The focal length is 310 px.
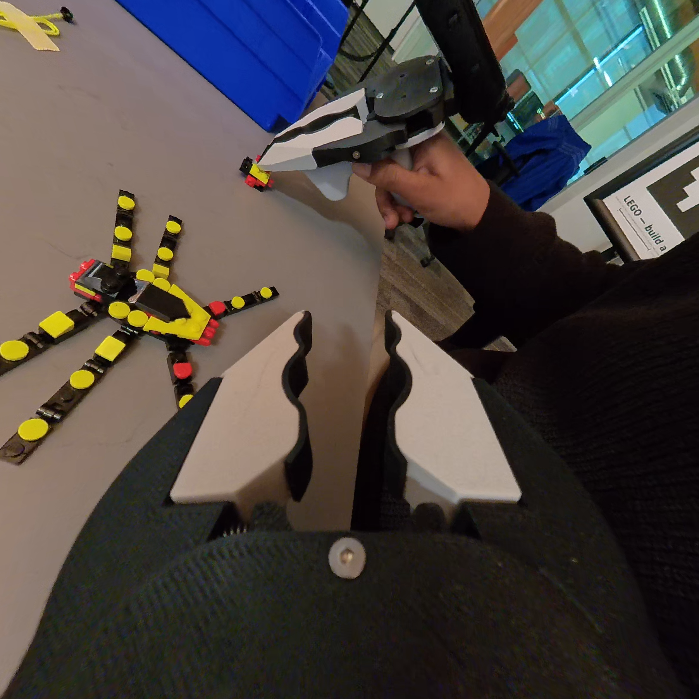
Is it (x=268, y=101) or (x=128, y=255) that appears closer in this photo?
(x=128, y=255)

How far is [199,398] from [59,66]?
0.908 feet

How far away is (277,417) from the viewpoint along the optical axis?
0.081m

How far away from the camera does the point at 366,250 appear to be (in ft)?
1.191

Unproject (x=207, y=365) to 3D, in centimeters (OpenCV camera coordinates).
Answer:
(-8.3, 0.9, 18.2)

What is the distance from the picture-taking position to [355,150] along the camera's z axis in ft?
0.716

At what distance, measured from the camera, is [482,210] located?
277 millimetres

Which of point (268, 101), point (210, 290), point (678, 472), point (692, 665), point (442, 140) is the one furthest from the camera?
point (268, 101)

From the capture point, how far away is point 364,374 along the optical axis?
0.265m

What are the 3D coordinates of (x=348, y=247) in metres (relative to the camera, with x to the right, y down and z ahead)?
(-0.001, -0.111, 0.339)

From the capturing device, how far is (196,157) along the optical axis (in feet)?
0.822

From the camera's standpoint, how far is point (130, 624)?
0.044 m

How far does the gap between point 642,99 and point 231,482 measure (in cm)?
492.9

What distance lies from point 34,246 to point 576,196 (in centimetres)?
319.5

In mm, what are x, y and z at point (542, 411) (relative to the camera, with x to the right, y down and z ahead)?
(138, 44, 222)

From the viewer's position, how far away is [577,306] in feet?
1.070

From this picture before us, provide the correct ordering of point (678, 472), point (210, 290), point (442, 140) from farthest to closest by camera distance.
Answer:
1. point (442, 140)
2. point (210, 290)
3. point (678, 472)

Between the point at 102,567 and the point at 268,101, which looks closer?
the point at 102,567

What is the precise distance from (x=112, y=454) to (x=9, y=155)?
0.544 ft

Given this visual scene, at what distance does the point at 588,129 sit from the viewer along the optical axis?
3135 mm

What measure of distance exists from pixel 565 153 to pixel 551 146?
100mm

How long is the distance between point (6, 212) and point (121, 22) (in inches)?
9.45

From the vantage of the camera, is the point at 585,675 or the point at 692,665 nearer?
the point at 585,675
